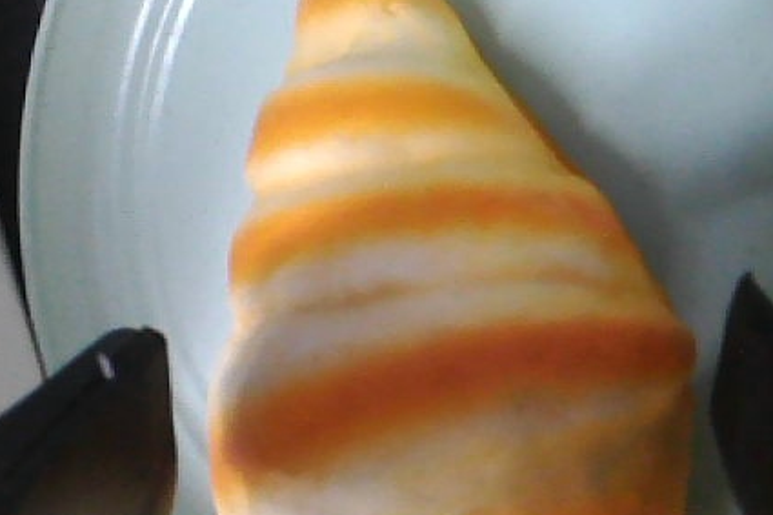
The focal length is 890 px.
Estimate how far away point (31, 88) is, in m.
0.222
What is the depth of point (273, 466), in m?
0.123
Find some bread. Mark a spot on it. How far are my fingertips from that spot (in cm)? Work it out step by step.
Where the fingertips would meet: pixel (443, 388), depth ~ 11.7 cm
Bread: pixel (451, 401), depth ~ 11.4 cm
Forward = object depth - fingertip depth = 11.4 - 11.7 = -0.3 cm
Right of the fingertips ~ 0.1 cm
Down from the fingertips ~ 0.1 cm
Straight-line distance = sqrt(forward**2 + right**2 + down**2) = sqrt((-0.3)**2 + 0.1**2 + 0.1**2) = 0.3 cm
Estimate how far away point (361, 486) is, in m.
0.117
